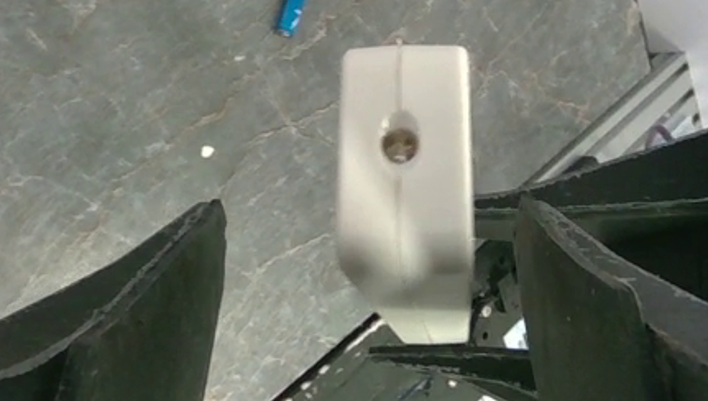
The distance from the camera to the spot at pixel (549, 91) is twenty-three inches.
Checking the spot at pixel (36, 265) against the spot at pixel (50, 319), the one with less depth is the spot at pixel (50, 319).
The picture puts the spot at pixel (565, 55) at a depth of twenty-three inches.
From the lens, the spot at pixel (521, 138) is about twenty-two inches away.
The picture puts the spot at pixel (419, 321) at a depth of six inches.
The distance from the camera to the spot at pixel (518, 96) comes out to twenty-two inches.
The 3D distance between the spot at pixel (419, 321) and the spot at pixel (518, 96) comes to seventeen inches.
